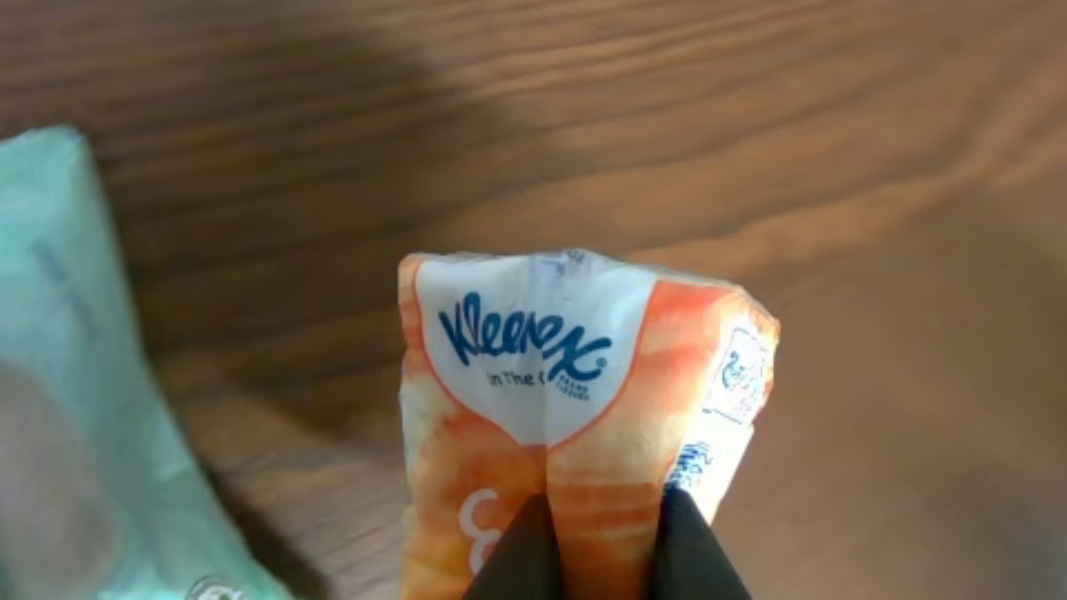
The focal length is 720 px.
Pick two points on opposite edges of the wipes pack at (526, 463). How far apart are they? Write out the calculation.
Real size ≈ 4.8 cm
Endpoints: (408, 459), (734, 470)
Size in pixels = sqrt((734 - 408)^2 + (470 - 459)^2) = 326 px
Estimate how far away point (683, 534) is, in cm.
7.8
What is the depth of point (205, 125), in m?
0.17
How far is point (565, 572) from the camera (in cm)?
8.3
